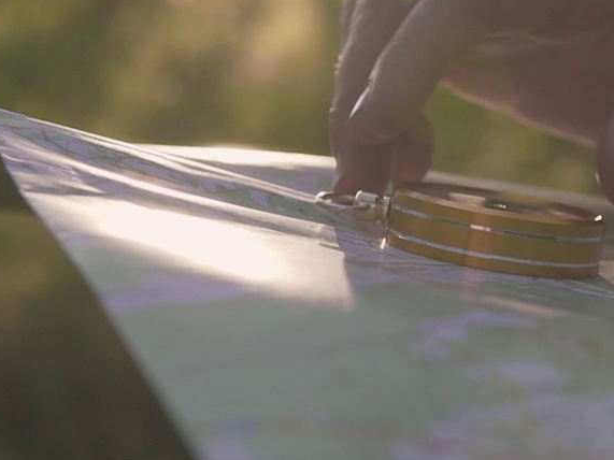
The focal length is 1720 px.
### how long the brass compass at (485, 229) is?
The true length of the brass compass at (485, 229), not its pixel size, is 66 millimeters.

